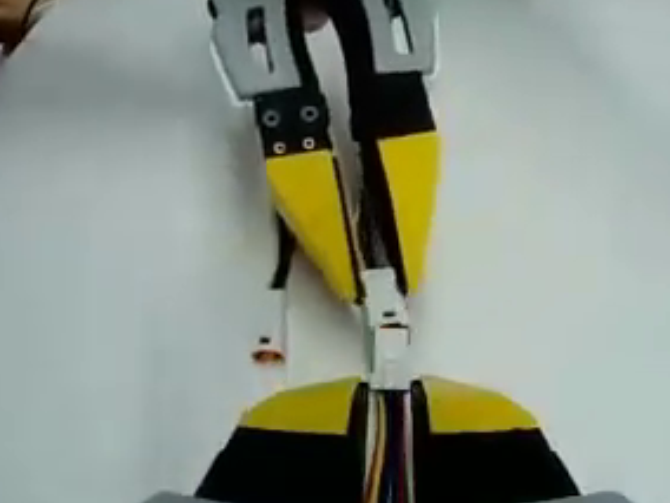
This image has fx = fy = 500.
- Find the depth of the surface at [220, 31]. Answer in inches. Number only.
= 6.0
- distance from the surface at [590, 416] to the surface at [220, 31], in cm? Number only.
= 17.9
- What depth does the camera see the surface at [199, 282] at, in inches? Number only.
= 7.3
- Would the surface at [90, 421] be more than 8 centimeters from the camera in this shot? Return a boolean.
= True
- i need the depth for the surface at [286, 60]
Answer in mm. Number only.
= 152
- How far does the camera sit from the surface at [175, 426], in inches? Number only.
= 5.8
